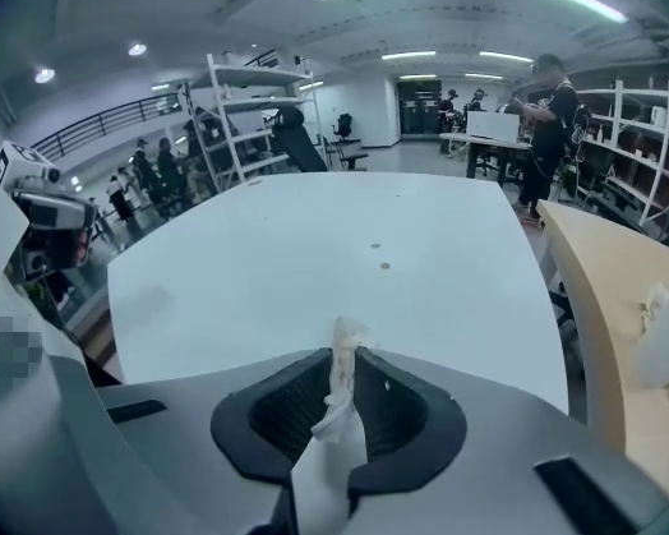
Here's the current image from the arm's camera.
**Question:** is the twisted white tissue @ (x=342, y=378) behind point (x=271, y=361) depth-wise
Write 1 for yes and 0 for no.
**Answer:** 0

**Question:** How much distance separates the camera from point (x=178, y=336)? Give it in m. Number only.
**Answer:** 0.159

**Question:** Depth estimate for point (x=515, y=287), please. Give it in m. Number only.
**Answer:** 0.138

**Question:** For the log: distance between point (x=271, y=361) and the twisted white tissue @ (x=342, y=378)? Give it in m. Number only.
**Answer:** 0.058

